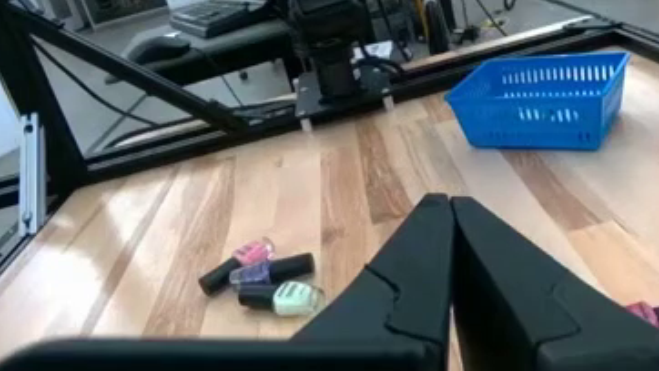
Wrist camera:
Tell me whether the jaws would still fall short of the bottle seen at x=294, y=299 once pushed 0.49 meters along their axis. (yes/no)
No
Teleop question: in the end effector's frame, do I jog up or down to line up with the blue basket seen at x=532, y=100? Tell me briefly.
It's down in the gripper's frame.
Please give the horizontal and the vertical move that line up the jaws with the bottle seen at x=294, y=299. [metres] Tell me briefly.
It needs 0.08 meters to the left and 0.20 meters down.
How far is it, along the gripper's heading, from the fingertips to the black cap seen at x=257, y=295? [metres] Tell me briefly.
Roughly 0.25 meters.
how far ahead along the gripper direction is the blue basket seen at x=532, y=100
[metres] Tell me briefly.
The blue basket: 0.40 meters.
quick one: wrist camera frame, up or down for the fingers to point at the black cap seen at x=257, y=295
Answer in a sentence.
Shift down, then it points at the black cap seen at x=257, y=295.
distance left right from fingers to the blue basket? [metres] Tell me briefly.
0.11 meters to the right or so.
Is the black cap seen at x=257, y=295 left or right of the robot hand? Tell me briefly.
Looks like left.
